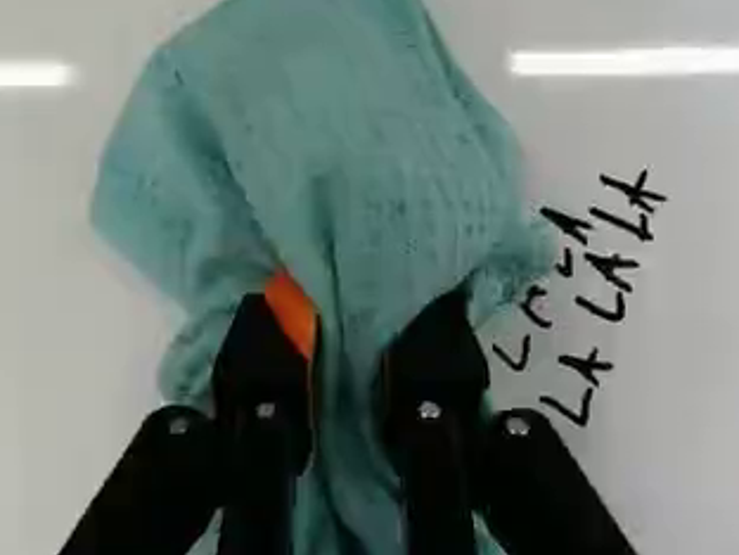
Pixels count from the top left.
> From the camera's point of view, is the point at (572, 235) more than 50 cm away?
No
> How much more distant from the viewpoint is the point at (538, 13) than the point at (425, 451)? (Unit: cm) Digits only.
10.2
> How far are the point at (718, 207) and the point at (538, 13) from each other? (Unit: cm) Digits only.
10.5
> What's the as-the-crow-flies distance from the point at (572, 235) to the point at (718, 364)? (Unit: cm) Digits only.
6.9
